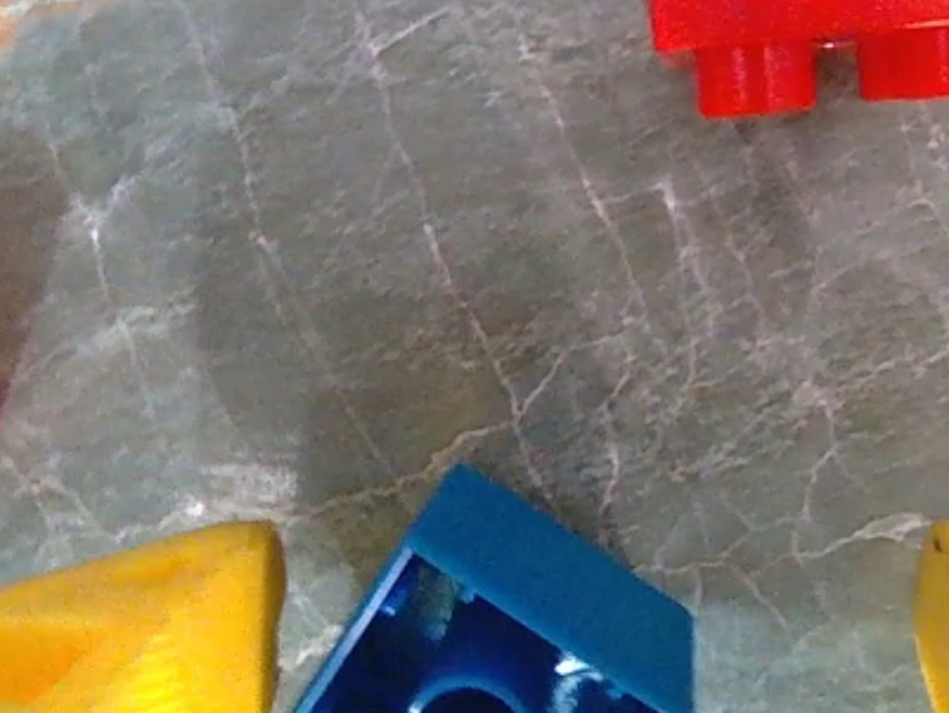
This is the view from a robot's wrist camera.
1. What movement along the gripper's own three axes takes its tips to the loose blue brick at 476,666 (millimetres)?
left 12, then down 5, then back 8
